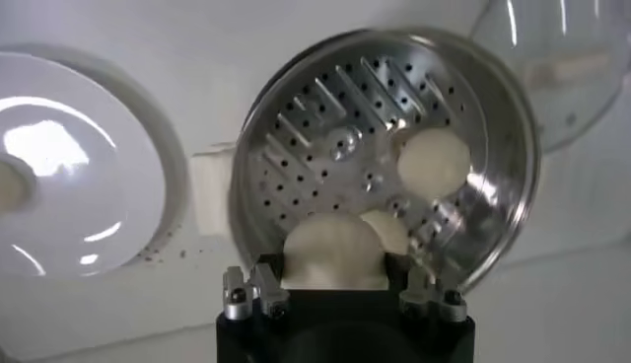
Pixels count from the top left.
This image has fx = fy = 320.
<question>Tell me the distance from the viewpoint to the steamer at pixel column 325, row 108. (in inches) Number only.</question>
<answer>13.1</answer>
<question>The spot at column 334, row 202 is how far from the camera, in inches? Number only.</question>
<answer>14.8</answer>
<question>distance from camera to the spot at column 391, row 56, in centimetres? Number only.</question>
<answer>31.9</answer>
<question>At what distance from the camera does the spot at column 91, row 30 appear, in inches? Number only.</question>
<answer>15.6</answer>
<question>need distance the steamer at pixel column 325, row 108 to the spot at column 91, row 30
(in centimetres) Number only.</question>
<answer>31.8</answer>
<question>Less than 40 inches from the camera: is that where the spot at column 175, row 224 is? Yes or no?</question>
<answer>Yes.</answer>
